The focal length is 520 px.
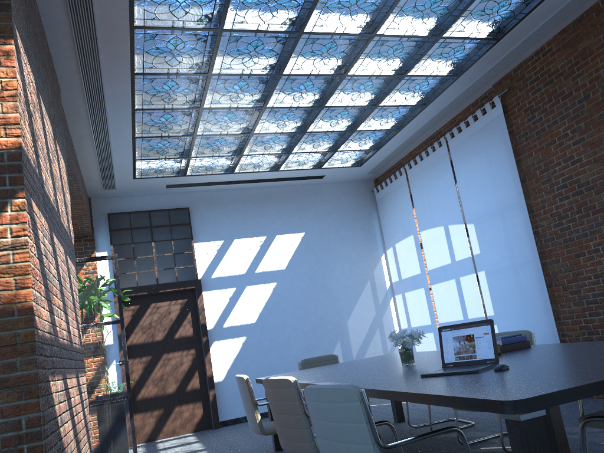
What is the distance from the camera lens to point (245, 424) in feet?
27.4

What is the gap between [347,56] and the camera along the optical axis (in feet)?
18.3

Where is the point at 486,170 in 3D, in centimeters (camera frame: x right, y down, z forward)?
(247, -103, 701)

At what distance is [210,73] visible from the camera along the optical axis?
544 cm

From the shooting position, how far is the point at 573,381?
2.11 m

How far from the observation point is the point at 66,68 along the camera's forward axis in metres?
4.92

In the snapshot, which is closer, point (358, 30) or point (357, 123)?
point (358, 30)

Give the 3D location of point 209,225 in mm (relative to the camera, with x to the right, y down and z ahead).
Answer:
(-1613, -390, 9131)

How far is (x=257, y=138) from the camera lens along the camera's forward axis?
736 centimetres

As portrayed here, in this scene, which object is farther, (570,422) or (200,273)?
(200,273)

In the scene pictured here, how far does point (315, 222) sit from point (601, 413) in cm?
684

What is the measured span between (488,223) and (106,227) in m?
5.95

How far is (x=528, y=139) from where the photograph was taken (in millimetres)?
6345

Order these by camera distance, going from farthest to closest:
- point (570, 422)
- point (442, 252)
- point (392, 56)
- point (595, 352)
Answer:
point (442, 252), point (392, 56), point (570, 422), point (595, 352)

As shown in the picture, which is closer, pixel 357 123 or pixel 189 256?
pixel 357 123

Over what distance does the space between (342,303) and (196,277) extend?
105 inches

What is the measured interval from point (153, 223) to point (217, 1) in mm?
5066

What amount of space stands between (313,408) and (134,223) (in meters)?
6.82

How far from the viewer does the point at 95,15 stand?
13.9 feet

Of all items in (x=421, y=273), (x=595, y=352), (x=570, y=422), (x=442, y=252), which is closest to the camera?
(x=595, y=352)

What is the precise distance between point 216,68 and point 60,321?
310 cm

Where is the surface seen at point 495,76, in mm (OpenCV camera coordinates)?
(2454, -2158, 6620)

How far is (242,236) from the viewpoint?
926cm
